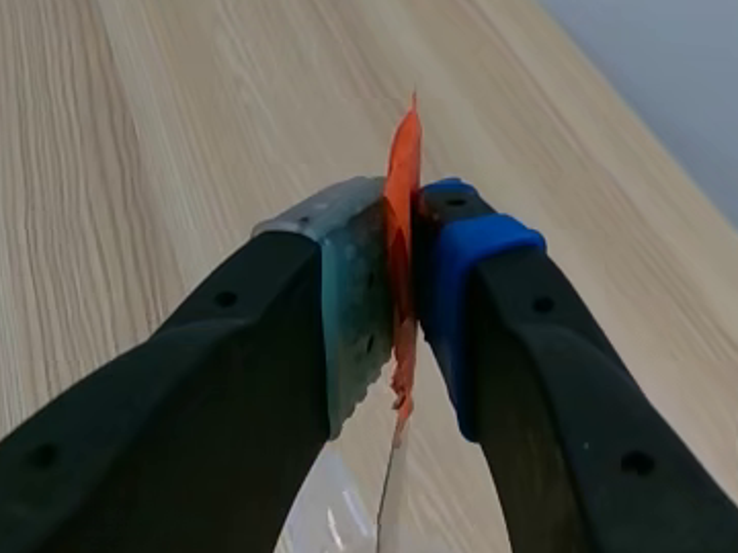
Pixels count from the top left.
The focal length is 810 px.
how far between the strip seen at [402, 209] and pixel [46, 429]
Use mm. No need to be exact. About 63 mm.
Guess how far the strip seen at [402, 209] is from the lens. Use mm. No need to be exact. About 122 mm.
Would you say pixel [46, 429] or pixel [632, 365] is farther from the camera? Pixel [632, 365].
